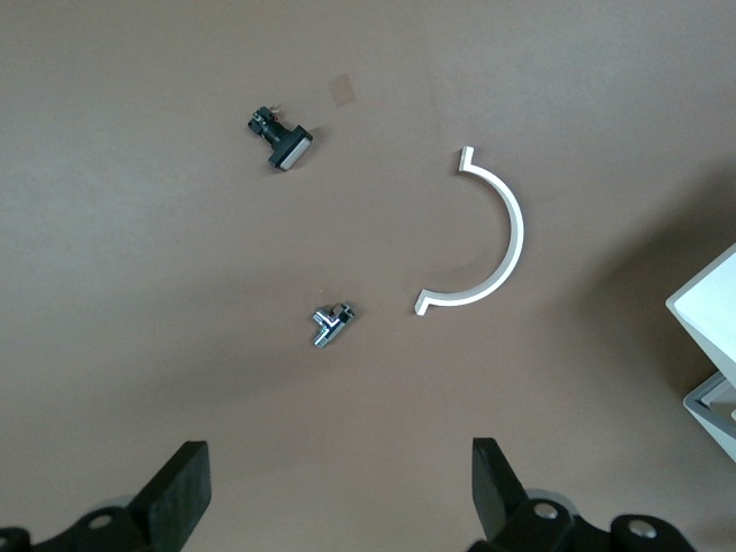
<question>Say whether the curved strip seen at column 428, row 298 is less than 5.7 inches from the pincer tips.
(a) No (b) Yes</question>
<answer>(a) No</answer>
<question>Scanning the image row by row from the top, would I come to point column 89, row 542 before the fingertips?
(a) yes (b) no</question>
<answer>(b) no</answer>
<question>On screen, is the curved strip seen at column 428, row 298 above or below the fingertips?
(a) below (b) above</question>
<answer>(b) above</answer>
